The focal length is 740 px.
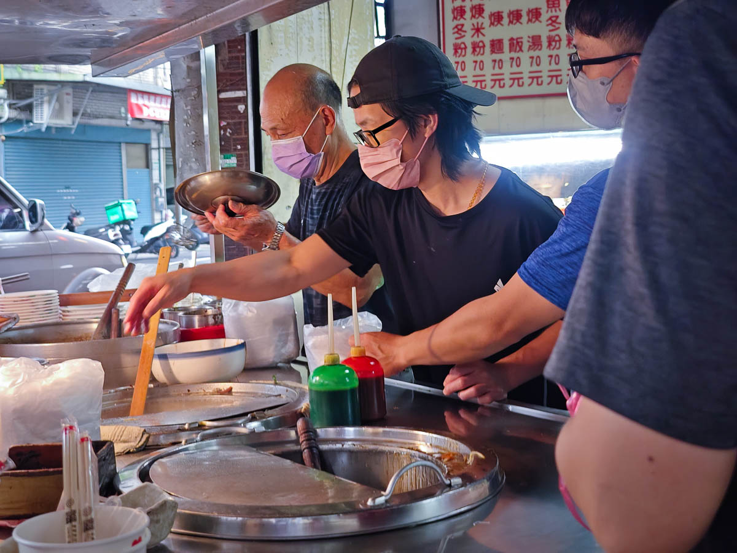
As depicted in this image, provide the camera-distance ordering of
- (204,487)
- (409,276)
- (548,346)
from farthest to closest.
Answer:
(409,276)
(548,346)
(204,487)

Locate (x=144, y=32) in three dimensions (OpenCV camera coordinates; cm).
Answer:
(-76, -83, 254)

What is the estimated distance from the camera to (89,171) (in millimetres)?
19594

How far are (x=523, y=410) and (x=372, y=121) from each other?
1.05 m

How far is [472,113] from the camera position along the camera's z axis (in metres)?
2.47

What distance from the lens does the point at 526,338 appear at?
229 cm

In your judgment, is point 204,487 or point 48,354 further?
point 48,354

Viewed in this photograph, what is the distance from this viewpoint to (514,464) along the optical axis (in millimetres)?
1496

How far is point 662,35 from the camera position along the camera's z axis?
55cm

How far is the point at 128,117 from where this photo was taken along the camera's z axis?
762 inches

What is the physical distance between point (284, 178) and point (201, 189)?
7.50 ft

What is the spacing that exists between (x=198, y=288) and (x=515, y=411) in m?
1.07

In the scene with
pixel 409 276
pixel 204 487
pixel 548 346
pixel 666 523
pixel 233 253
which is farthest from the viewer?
pixel 233 253

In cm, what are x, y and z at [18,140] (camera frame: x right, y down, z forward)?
(-833, -323, 1770)

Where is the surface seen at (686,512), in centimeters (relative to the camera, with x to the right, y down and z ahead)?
(23, 17, 53)

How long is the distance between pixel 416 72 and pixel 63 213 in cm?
1904

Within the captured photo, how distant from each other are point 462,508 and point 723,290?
830 mm

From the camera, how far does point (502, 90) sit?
580cm

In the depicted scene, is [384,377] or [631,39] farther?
[384,377]

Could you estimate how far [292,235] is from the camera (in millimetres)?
3373

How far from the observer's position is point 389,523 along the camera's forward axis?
1166mm

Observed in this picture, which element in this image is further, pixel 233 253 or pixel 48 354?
pixel 233 253

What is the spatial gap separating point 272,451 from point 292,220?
201cm
